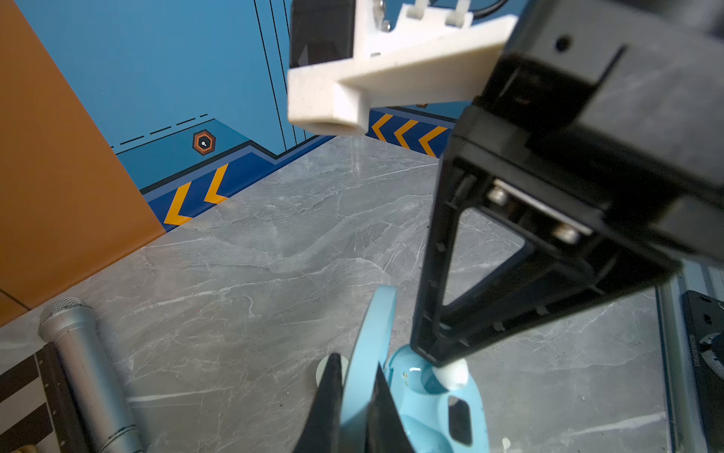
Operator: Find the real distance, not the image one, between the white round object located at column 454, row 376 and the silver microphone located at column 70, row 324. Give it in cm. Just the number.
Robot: 44
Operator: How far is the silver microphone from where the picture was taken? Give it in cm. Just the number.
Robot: 31
